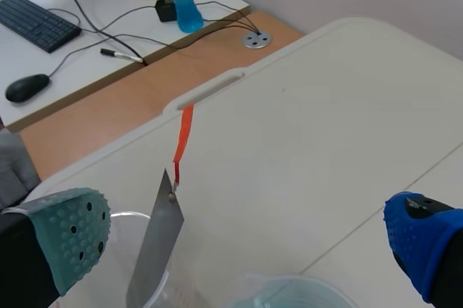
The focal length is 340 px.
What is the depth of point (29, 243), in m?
0.081
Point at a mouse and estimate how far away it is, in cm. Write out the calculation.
Pixel: (27, 86)
Endpoints: (8, 99), (45, 74)
Apparent size = sqrt((45 - 8)^2 + (99 - 74)^2) = 45 px
Actual size ≈ 10.2 cm
Distance from the camera = focal length * actual size / apparent size = 340 * 10.2 / 45 = 77.1 cm
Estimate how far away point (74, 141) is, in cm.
71.9
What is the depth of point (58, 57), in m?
0.881
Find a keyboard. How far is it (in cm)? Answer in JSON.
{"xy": [33, 20], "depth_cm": 97.1}
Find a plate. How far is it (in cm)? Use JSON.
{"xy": [155, 249], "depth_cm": 22.4}
